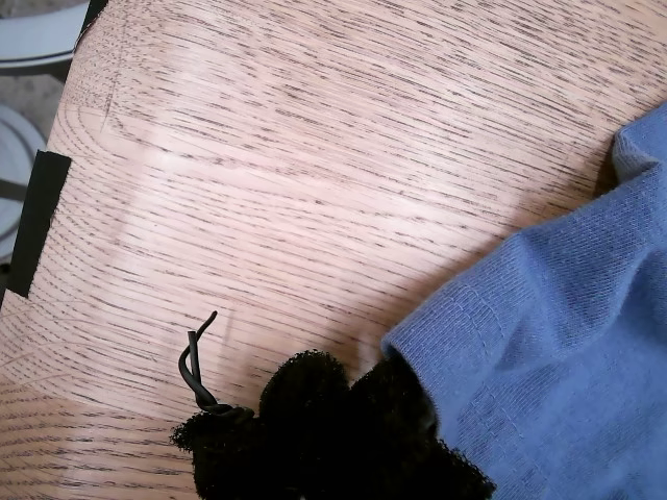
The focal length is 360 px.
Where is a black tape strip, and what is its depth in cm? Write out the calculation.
Location: (38, 218)
Edge pixels: (13, 291), (55, 153)
Size in pixels = √((55 − 13)² + (291 − 153)²) = 144 px
Physical size ≈ 3.2 cm
Distance from the camera = focal length × physical size / size in pixels = 360 × 3.2 / 144 = 8.0 cm
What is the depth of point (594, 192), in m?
0.099
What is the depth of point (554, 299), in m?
0.083
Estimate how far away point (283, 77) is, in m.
0.086
